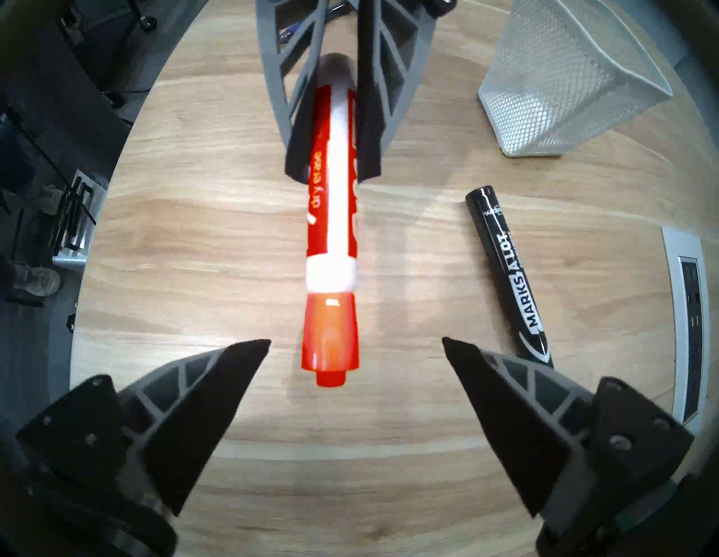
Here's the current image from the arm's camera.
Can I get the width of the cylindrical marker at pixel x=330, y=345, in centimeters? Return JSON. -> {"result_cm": 1.5}
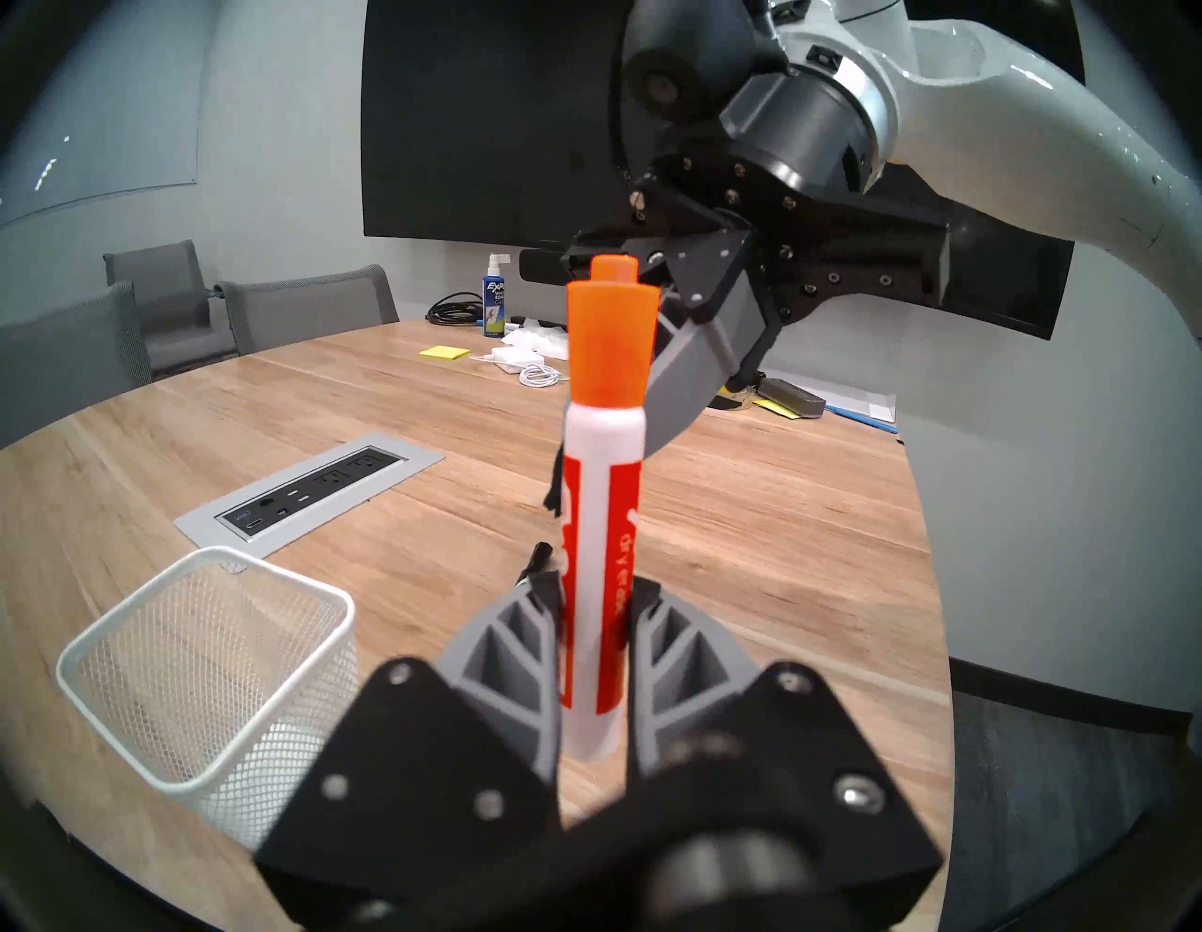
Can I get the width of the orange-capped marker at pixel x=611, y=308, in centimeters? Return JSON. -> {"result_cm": 1.7}
